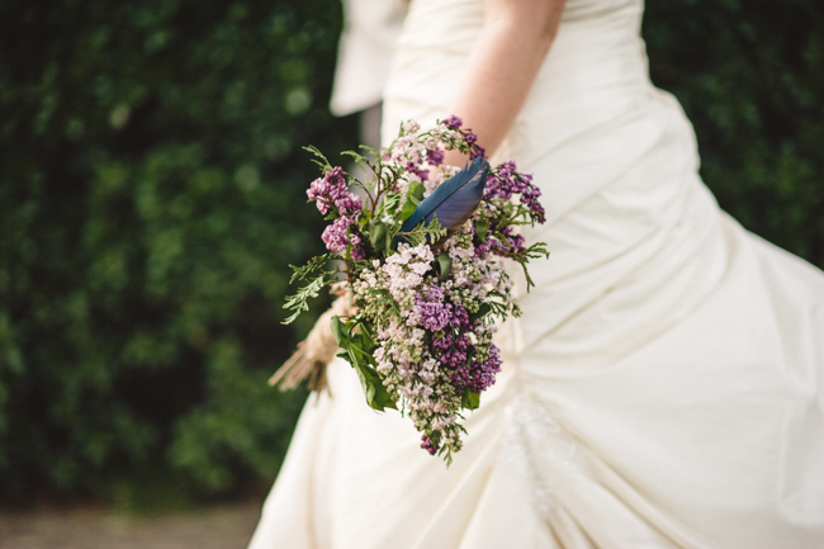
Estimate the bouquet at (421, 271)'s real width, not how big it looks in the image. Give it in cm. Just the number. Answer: 25.8
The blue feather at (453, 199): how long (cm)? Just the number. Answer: 11.4
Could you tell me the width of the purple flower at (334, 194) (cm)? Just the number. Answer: 4.8
